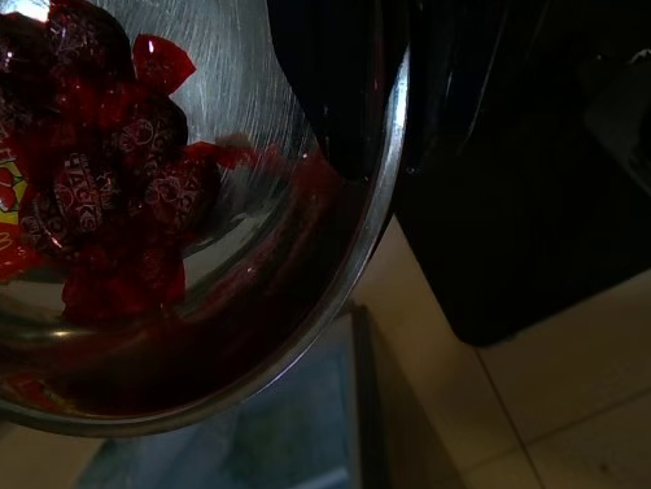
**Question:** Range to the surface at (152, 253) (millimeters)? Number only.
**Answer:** 147

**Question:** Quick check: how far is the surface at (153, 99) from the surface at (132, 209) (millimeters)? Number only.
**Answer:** 30

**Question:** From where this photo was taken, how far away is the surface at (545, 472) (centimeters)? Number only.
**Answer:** 88.6

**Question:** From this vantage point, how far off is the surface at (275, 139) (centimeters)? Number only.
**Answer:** 13.3

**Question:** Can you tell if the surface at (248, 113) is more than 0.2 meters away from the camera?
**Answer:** no

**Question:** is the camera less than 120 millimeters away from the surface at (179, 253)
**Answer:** no

